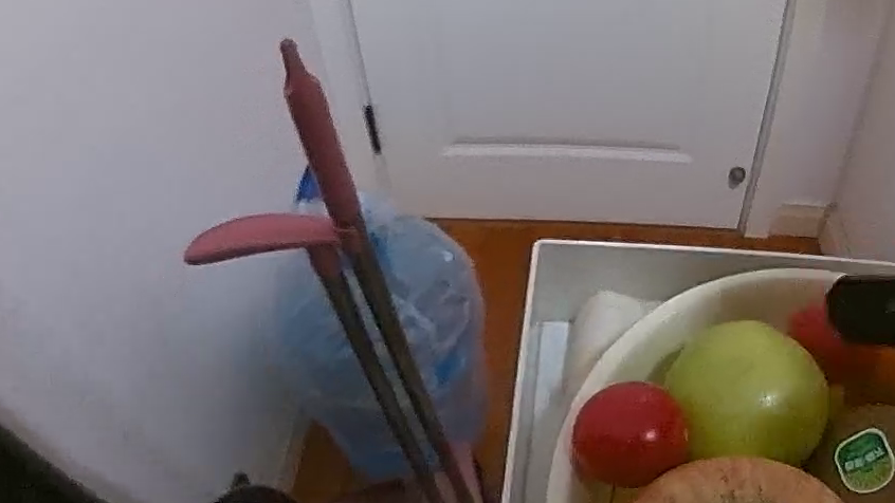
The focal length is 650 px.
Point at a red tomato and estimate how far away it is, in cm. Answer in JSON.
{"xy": [627, 433], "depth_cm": 17.3}
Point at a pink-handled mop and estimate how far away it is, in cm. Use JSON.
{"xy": [336, 217], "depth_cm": 36.2}
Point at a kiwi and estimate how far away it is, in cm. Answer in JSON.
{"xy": [887, 481], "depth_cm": 16.9}
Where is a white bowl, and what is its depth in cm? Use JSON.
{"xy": [569, 491], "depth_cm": 18.1}
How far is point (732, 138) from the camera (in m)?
1.162
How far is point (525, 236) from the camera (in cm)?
134.8
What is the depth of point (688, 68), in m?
1.054
